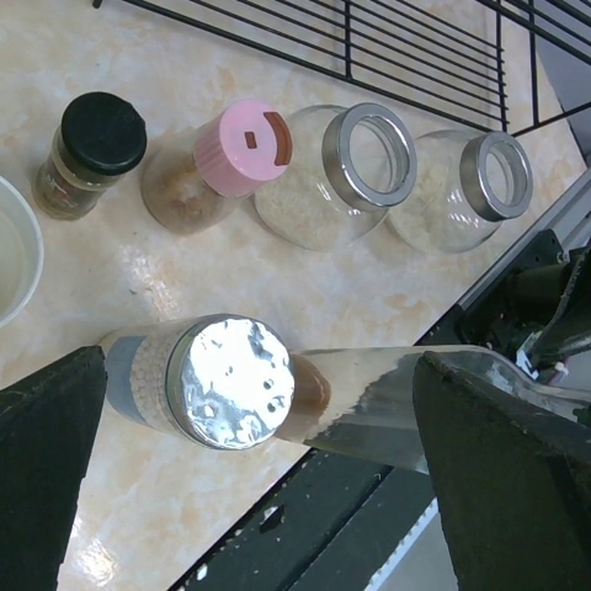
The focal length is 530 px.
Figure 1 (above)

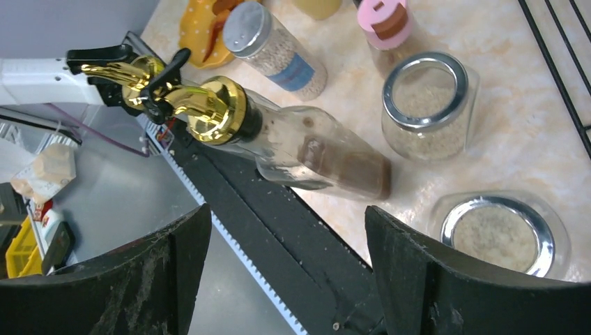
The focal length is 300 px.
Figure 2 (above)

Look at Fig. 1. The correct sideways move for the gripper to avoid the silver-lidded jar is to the right.
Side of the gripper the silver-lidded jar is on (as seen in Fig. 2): right
